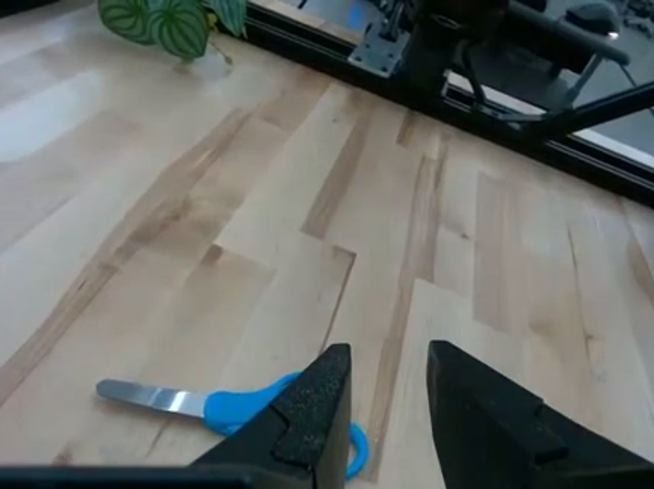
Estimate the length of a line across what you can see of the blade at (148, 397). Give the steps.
Real size ≈ 4.7 cm
Edge pixels: (95, 388), (202, 406)
Size in pixels = √((202 - 95)² + (406 - 388)²) = 109 px
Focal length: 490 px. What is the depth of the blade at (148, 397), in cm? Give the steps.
Distance from the camera = focal length × real size / size in pixels = 490 × 4.7 / 109 = 21.1 cm
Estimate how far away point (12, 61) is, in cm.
37.7
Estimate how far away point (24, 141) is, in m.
0.317
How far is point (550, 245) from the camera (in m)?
0.429
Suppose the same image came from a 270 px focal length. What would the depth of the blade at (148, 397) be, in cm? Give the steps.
Distance from the camera = focal length × real size / size in pixels = 270 × 4.7 / 109 = 11.6 cm
